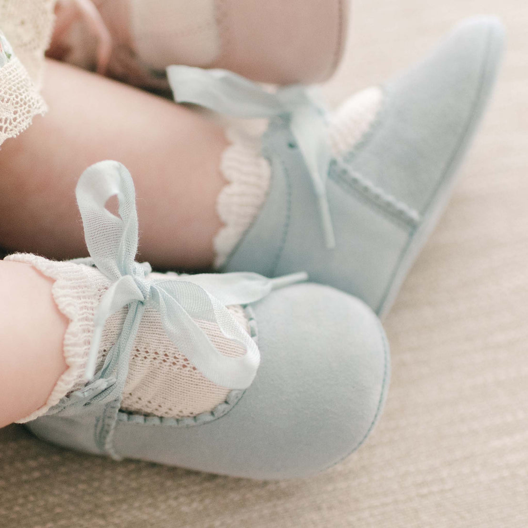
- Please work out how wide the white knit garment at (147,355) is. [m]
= 0.056
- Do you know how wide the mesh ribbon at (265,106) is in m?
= 0.014
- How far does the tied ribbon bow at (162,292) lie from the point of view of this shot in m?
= 0.187
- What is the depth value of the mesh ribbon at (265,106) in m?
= 0.241
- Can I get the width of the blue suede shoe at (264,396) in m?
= 0.058
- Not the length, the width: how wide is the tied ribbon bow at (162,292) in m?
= 0.065
